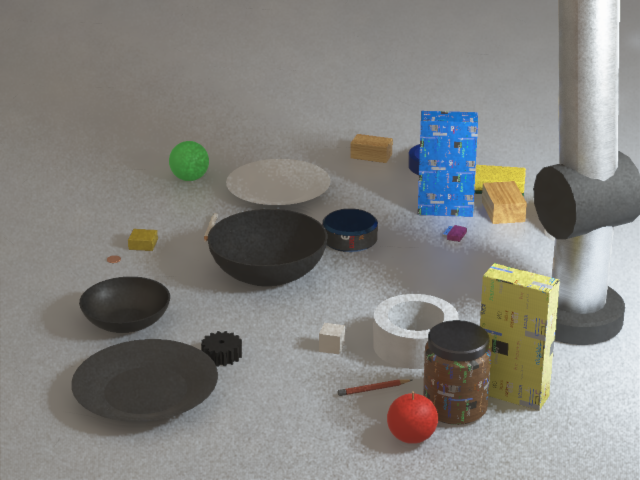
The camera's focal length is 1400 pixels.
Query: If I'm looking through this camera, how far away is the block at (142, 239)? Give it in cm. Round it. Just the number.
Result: 212
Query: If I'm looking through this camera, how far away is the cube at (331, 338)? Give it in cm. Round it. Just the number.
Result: 187
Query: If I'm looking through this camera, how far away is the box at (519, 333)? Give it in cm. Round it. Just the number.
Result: 173
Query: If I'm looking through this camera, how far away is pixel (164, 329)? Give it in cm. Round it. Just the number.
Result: 194
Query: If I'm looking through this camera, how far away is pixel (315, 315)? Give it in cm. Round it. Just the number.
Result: 197
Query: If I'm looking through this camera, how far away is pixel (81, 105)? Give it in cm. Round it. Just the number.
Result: 262
